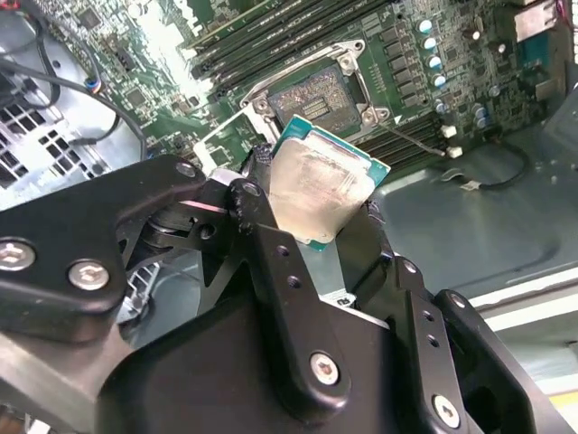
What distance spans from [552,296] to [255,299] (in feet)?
0.608

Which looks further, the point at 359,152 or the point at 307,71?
the point at 307,71

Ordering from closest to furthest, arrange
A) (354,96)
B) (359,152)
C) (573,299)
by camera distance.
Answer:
1. (359,152)
2. (573,299)
3. (354,96)

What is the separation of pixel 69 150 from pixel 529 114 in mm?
384

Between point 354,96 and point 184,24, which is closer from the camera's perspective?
point 184,24

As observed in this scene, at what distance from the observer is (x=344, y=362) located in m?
0.066

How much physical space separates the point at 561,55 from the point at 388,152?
5.03 inches

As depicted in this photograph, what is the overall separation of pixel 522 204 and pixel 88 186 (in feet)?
0.839

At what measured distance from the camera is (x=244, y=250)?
0.298ft

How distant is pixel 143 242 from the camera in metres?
0.099

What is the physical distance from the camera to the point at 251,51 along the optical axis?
25.7cm

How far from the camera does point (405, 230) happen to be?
0.274 meters

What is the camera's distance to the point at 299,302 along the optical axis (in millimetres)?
74

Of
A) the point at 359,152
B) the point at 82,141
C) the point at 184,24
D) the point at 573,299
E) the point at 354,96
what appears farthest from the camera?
the point at 82,141

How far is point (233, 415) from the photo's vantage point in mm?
55

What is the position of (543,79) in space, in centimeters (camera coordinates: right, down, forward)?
(17.8, -9.5, 24.7)

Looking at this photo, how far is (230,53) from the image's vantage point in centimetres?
25.7

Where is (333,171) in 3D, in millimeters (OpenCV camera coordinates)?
(18, -17, 140)

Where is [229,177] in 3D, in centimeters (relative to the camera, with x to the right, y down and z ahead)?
(-2.0, -1.3, 12.3)

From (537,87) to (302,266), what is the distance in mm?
256

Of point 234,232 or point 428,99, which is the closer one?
point 234,232

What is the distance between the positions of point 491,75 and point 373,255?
0.218 meters

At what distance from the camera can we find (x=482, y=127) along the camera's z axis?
0.289 m
